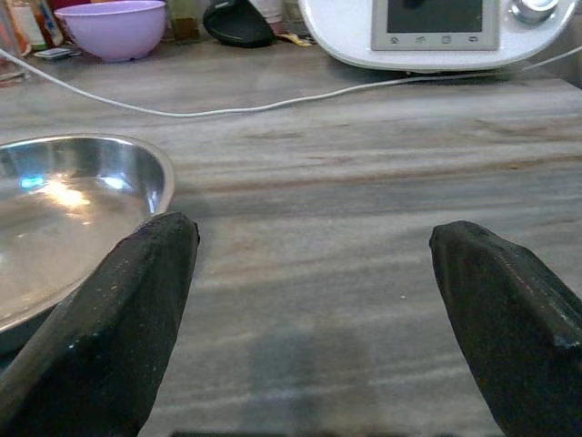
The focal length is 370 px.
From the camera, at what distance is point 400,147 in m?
0.258

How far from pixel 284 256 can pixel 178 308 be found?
89 mm

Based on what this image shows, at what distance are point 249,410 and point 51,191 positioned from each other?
7.11 inches

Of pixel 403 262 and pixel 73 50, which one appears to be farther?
pixel 73 50

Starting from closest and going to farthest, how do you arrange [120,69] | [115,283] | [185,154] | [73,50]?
[115,283]
[185,154]
[120,69]
[73,50]

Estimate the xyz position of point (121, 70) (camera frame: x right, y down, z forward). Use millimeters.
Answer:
(-207, -176, 454)

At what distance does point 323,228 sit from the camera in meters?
0.187

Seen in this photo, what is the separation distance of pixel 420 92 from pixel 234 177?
22.1 cm

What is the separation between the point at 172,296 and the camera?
80mm

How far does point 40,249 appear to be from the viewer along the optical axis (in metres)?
0.180

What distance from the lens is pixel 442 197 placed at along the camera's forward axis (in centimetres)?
20.7

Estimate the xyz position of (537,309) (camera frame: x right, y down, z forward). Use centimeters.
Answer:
(4.2, 1.6, 6.2)

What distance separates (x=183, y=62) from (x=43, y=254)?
14.30 inches

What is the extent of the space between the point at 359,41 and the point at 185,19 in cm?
34.4

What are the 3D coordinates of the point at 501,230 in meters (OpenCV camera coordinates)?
(0.104, 0.008, 0.182)

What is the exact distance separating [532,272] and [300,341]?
0.280 ft

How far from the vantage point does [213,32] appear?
21.52 inches

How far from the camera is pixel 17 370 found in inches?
2.04

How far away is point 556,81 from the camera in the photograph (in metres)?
0.364

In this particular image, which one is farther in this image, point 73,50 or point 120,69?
point 73,50

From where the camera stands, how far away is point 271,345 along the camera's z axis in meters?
0.134

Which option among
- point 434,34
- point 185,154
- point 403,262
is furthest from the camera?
point 434,34

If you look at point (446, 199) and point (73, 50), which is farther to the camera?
point (73, 50)
